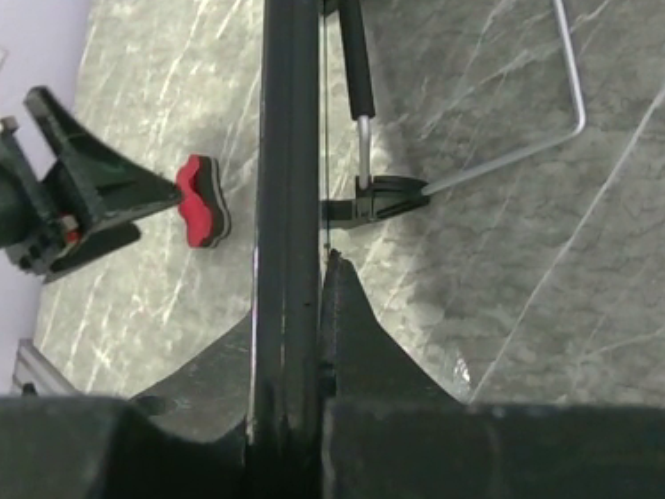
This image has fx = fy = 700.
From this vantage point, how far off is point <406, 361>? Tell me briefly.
The scene depth at point <406, 361> is 0.090 meters.

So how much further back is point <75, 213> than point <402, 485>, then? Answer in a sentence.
The depth of point <75, 213> minus the depth of point <402, 485> comes out to 0.410 meters.

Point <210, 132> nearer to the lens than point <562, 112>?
Nope.

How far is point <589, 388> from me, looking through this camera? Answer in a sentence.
From the viewpoint of this photo, point <589, 388> is 0.310 meters away.

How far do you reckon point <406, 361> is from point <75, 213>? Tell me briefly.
Going straight from point <406, 361> to point <75, 213> covers 0.393 meters.

